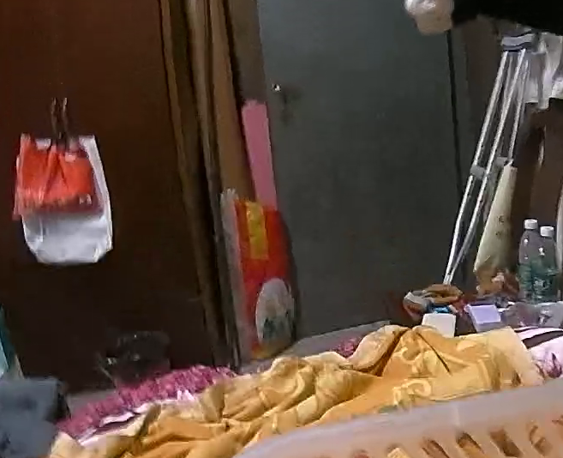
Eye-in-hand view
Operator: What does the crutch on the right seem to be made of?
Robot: Mostly shiny metal
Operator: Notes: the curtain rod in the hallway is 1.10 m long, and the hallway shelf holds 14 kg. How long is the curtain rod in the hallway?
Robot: The curtain rod in the hallway is 1.10 m long.
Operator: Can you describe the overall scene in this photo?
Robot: This looks like a cluttered, dimly lit room with rumpled yellow and pink fabric in the foreground and part of a plastic basket at the bottom right. Behind it are a dark brown surface with bags hanging on it and a grey door. On the right are a crutch, some clear bottles and other small items.
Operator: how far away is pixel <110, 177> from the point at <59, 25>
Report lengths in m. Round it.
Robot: 0.6 metres
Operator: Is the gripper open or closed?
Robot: Can't tell; no gripper is clearly visible.
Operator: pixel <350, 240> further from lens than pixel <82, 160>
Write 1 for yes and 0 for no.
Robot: 1
